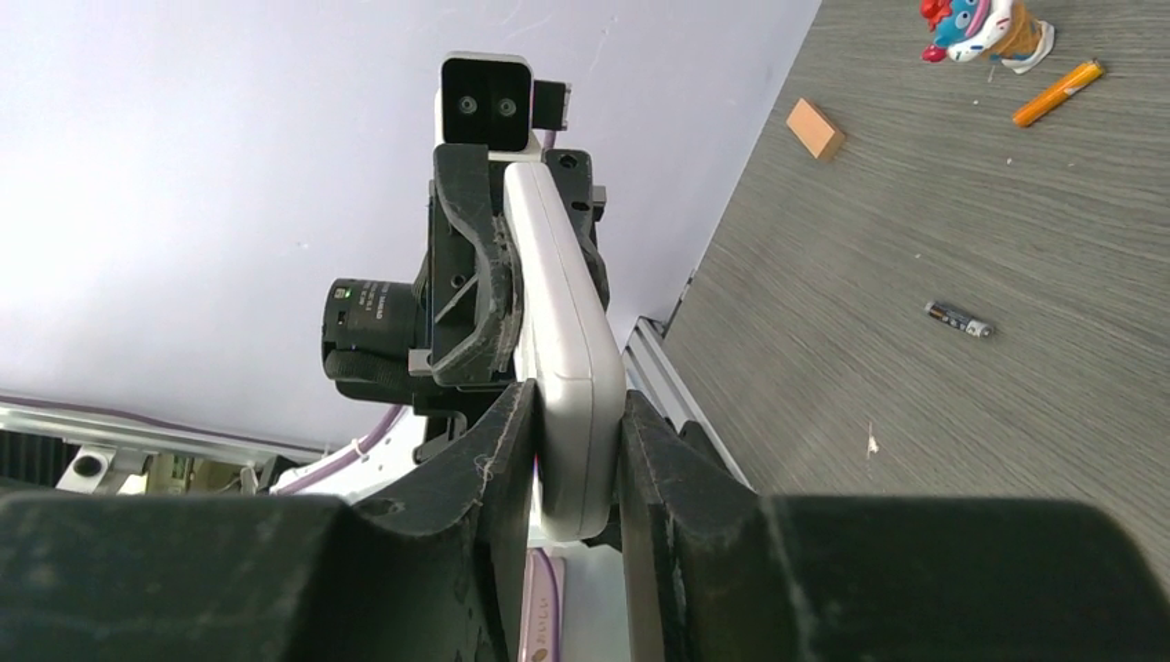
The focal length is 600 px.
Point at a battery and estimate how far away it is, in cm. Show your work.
Position in the image: (940, 311)
Endpoints: (927, 304), (988, 334)
Apparent size = √((988 − 927)² + (334 − 304)²) = 68 px
Actual size ≈ 3.9 cm
Distance from the camera = focal length × actual size ÷ apparent size = 600 × 3.9 ÷ 68 = 34.4 cm
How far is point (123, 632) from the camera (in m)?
0.029
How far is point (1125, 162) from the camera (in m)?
0.289
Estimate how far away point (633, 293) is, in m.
0.745
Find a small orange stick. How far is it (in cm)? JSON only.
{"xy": [1090, 69], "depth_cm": 30.6}
